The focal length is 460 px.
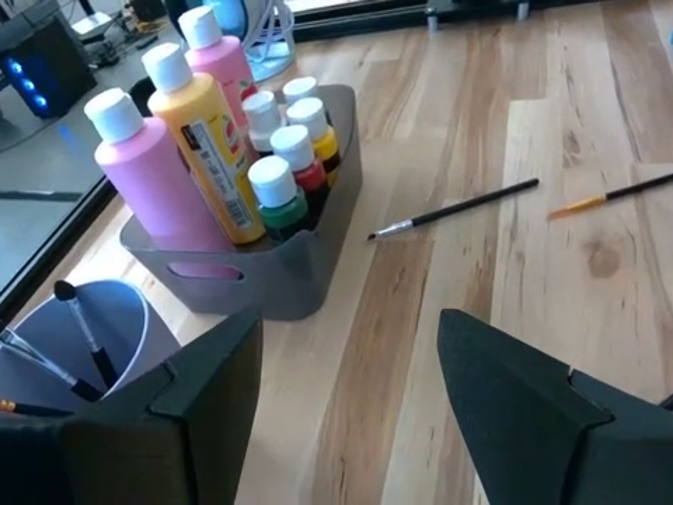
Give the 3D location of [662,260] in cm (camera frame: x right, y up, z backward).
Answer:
(20.5, -0.5, -29.7)

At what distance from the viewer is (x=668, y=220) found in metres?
0.317

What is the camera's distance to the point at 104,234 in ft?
1.504

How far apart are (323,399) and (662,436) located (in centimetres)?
24.8

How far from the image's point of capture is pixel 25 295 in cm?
41.4

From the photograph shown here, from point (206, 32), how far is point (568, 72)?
35.4cm

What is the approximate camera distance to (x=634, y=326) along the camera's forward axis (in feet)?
0.888

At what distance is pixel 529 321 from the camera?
11.31 inches

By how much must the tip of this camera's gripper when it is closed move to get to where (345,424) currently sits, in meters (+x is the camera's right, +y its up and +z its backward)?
(0.002, -0.081, -0.157)

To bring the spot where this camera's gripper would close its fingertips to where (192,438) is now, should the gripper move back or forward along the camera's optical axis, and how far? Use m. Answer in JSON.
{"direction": "back", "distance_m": 0.051}

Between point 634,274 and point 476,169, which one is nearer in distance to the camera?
point 634,274

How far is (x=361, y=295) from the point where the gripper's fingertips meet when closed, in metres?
0.222

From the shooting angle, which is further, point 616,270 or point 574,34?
point 574,34

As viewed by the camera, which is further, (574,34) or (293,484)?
(574,34)

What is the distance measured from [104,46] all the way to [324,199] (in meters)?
3.984

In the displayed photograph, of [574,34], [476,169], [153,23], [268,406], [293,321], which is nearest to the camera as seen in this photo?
[268,406]

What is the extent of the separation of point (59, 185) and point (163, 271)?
101.69 inches

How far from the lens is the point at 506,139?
0.416 metres

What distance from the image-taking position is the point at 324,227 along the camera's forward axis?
316 millimetres

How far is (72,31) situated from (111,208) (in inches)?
139.66

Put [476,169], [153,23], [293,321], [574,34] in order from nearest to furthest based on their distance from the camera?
[293,321], [476,169], [574,34], [153,23]

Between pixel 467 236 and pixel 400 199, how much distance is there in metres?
0.071

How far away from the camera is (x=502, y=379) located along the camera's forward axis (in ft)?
0.247

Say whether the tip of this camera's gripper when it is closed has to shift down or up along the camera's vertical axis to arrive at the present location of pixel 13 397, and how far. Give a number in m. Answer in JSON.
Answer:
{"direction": "down", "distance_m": 0.043}

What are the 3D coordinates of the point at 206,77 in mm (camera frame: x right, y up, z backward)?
(-91, 122, -311)

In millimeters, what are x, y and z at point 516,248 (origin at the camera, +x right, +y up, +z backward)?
(127, 2, -328)

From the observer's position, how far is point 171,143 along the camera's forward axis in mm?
281
